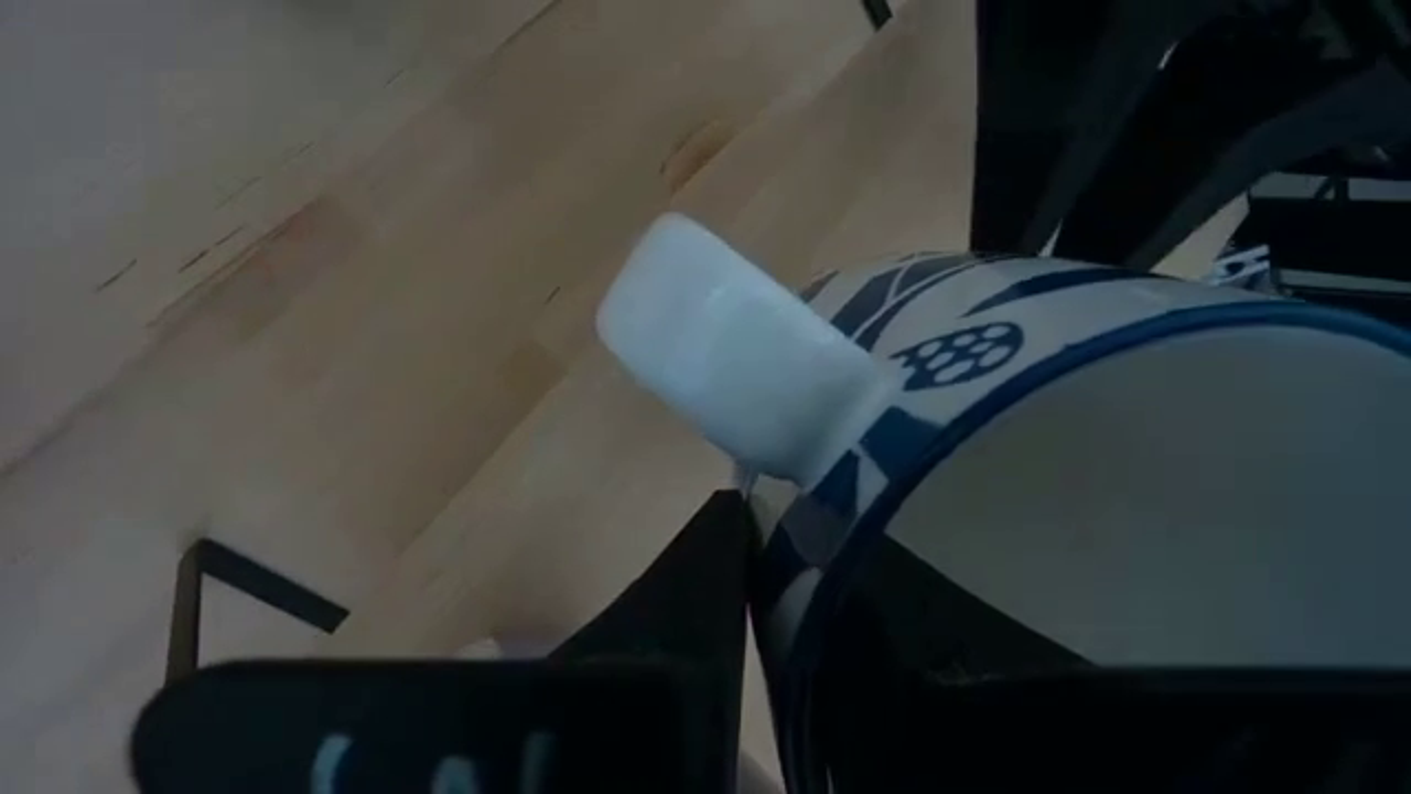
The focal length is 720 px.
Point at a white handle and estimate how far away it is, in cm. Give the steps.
Position in the image: (722, 342)
Edge pixels: (688, 417), (787, 292)
Apparent span = √((787 − 688)² + (417 − 292)²) = 159 px
Real span ≈ 1.7 cm
Distance from the camera = focal length × real span / apparent span = 720 × 1.7 / 159 = 7.7 cm
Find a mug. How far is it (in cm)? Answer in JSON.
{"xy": [1143, 530], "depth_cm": 10.2}
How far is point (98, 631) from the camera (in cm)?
25.8
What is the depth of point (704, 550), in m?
0.08
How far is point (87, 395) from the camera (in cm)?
23.7
